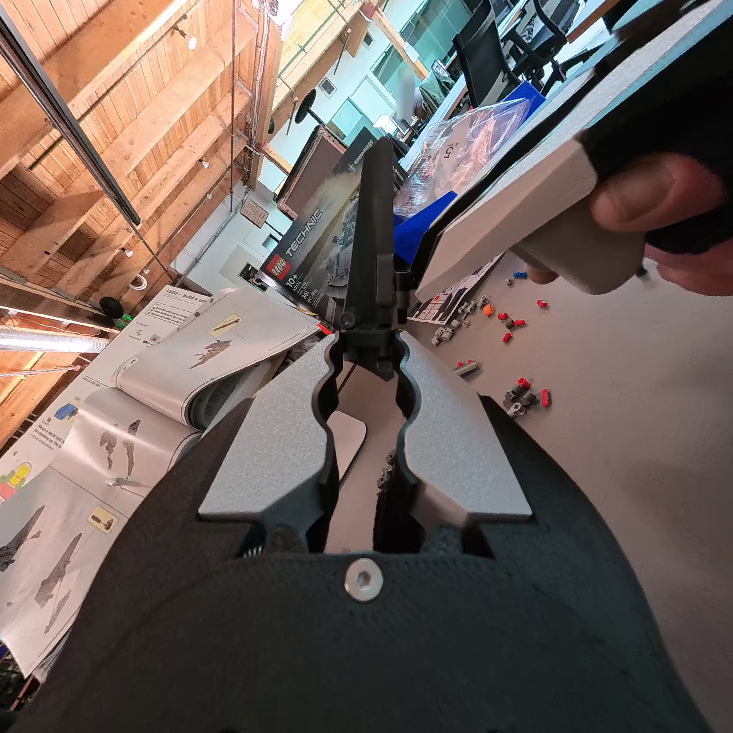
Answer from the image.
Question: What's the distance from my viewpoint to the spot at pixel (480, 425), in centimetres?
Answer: 8.3

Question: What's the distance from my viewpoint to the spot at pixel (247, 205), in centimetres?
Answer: 421.2

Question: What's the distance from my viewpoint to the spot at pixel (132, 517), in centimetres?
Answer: 6.2

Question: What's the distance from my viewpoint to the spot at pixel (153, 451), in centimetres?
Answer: 37.1

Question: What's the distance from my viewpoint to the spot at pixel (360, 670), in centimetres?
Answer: 4.0

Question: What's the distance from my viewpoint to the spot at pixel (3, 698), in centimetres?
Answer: 242.5

